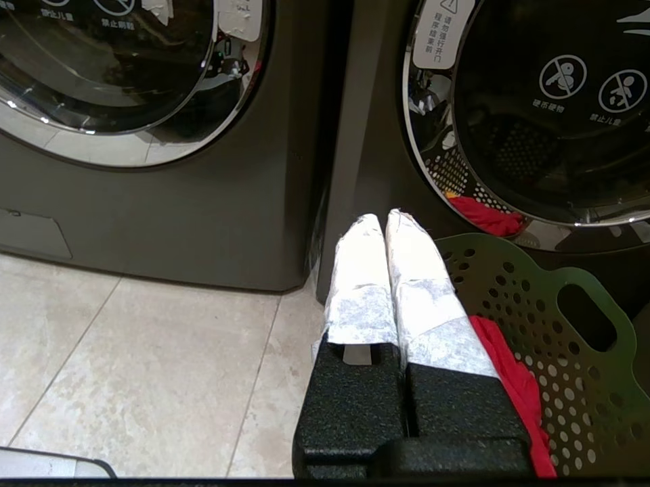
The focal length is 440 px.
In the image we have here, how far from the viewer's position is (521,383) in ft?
2.137

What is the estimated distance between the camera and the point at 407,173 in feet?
2.105

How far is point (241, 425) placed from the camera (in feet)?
2.402

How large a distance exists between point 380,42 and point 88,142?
47.0cm

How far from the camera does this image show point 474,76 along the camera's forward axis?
526 millimetres

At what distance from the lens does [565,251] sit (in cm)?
66.6

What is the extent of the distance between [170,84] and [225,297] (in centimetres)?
43.7

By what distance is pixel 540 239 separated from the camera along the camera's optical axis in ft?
2.165

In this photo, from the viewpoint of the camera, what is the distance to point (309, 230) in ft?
2.724

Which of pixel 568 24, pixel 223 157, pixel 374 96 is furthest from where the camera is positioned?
pixel 223 157

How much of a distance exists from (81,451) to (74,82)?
1.798ft

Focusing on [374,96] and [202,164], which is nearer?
[374,96]

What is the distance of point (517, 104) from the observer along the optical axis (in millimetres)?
546

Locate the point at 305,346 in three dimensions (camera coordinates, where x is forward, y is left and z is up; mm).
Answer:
(850, 36, -199)

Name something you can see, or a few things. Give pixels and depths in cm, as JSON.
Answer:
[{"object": "red garment", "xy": [515, 379], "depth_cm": 65.2}, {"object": "basket", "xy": [562, 325], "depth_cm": 60.5}]

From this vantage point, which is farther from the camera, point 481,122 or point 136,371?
point 136,371

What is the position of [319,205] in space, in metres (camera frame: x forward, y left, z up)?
(0.800, 0.008, 0.069)

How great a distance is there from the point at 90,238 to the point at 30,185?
0.426 feet
